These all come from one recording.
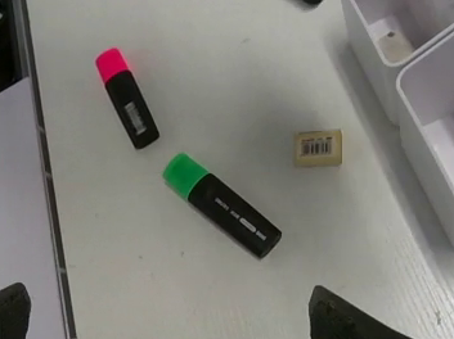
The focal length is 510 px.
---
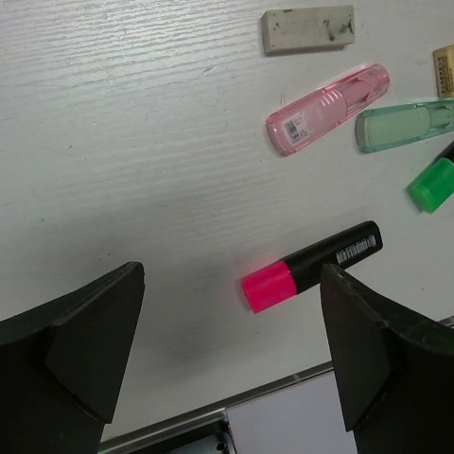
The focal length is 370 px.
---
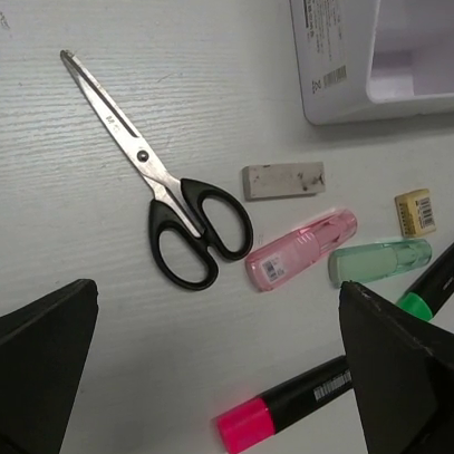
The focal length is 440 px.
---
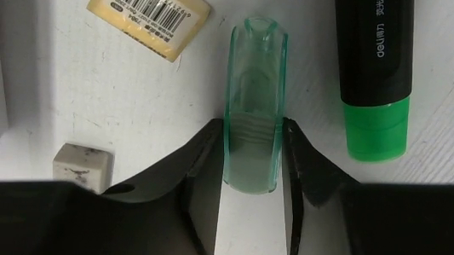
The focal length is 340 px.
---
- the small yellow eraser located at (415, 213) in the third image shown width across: 0.9 inches
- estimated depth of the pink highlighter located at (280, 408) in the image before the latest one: 11.2 inches
